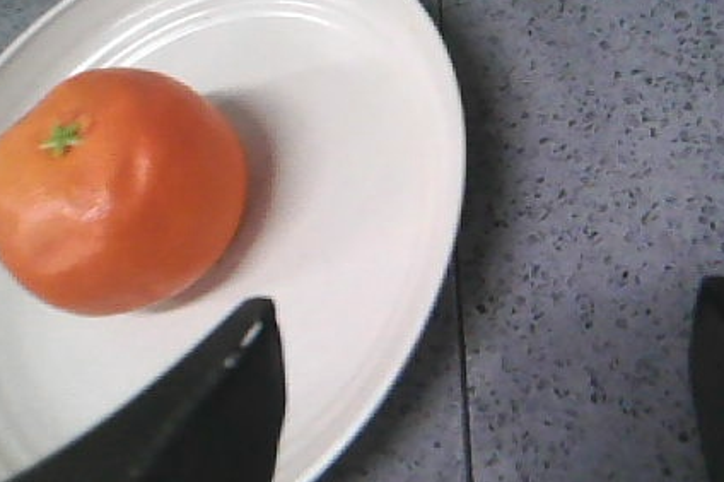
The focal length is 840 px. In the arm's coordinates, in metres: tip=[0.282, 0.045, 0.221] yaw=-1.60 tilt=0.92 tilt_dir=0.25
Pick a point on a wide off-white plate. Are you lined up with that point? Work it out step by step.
Wide off-white plate: pixel (326, 64)
Where the gripper would land if lowered vertically: (654, 455)
Gap right in the picture ≈ -0.095 m
Gap up in the picture ≈ 0.127 m
Picture right, in the arm's axes = (cos(yaw), sin(yaw)) = (cos(-1.60), sin(-1.60)) = (-0.029, -1.000)
Picture up, in the arm's axes = (-sin(yaw), cos(yaw)) = (1.000, -0.029)
Move = gap right × picture right + gap up × picture up = -0.095 × (-0.029, -1.000) + 0.127 × (1.000, -0.029) = (0.130, 0.091) m
Target = tip + move = (0.282, 0.045) + (0.130, 0.091) = (0.412, 0.136) m
Length of the move = √(0.130² + 0.091²) = 0.159 m
Lined up (within 0.02 m)? 0.159 ≥ 0.02, so no
